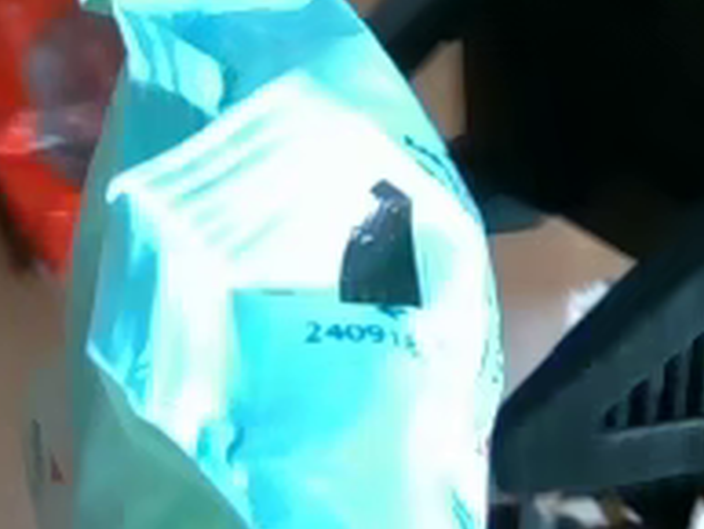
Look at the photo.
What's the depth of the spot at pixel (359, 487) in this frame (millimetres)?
The camera is 72 millimetres from the spot at pixel (359, 487).
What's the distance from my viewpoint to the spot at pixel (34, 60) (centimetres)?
About 40.1 centimetres.
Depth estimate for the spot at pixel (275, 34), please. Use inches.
The camera is 3.7 inches from the spot at pixel (275, 34).
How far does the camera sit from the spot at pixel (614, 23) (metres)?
Depth: 0.205 metres.
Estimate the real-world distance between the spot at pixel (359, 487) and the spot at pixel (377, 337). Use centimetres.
I get 1.1 centimetres.
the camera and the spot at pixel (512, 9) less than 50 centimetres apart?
Yes.
